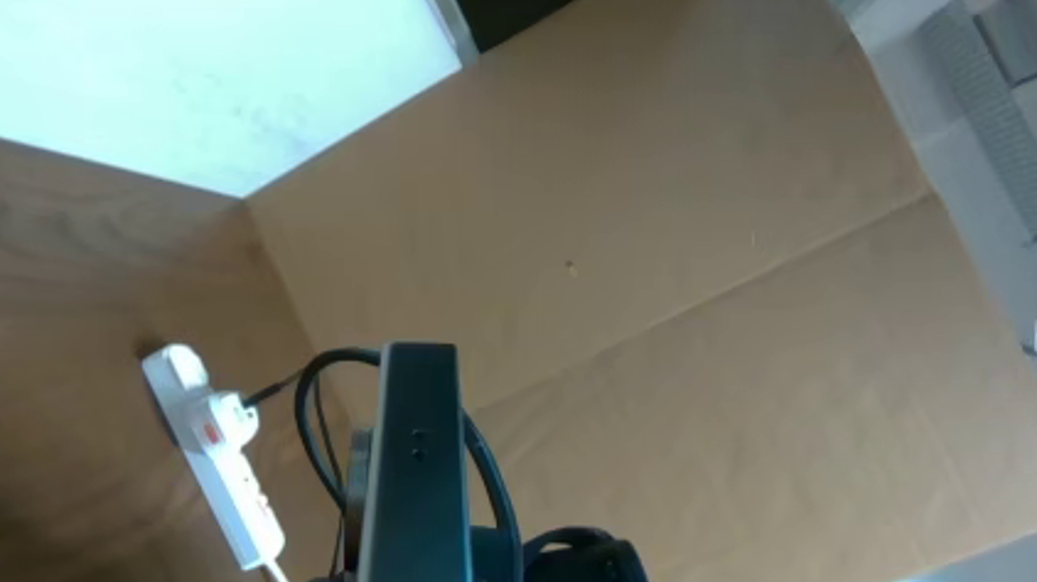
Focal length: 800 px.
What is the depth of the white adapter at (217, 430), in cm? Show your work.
Real size: about 20.6 cm
Opposite edges: (175, 345), (279, 551)
Apparent size = sqrt((279 - 175)^2 + (551 - 345)^2) = 231 px
Depth = focal length * real size / apparent size = 800 * 20.6 / 231 = 71.3 cm
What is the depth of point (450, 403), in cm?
10.2
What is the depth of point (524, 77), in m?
1.001
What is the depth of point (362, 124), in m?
1.061
